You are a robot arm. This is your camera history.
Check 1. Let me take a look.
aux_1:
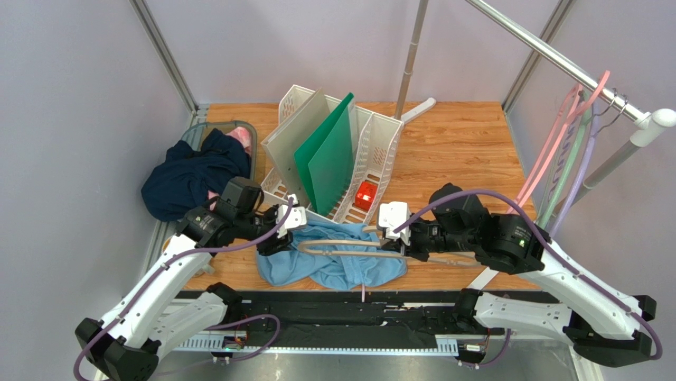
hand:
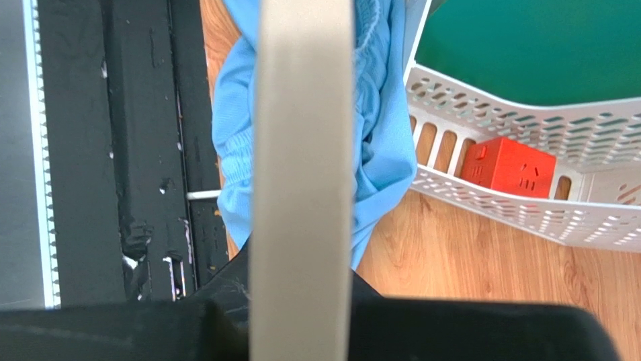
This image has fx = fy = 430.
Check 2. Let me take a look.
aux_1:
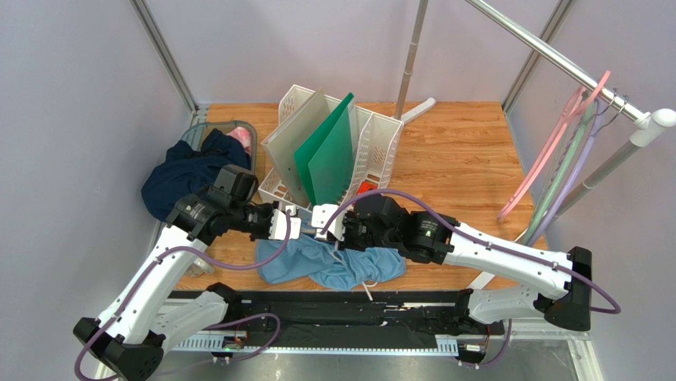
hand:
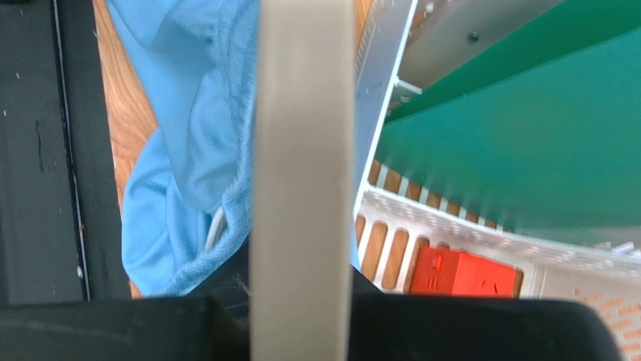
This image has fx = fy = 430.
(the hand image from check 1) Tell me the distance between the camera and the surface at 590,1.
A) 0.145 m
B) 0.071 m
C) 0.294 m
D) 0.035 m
C
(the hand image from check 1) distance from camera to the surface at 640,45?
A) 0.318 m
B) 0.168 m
A
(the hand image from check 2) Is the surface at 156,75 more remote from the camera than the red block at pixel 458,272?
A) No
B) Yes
A
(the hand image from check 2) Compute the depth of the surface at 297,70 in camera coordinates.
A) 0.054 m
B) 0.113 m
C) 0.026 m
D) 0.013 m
A
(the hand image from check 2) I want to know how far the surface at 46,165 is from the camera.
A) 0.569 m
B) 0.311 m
B
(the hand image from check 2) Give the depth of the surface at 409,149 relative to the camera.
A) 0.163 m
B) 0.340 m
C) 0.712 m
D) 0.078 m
B
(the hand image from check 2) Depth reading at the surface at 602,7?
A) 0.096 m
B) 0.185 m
B
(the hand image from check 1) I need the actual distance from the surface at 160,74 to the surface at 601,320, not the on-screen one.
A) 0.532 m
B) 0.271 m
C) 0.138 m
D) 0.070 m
A
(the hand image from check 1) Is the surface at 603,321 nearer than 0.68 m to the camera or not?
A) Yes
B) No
A
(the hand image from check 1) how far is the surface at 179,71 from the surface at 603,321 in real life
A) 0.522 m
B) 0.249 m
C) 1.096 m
A
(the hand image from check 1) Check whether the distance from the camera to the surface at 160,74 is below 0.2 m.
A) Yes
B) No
B
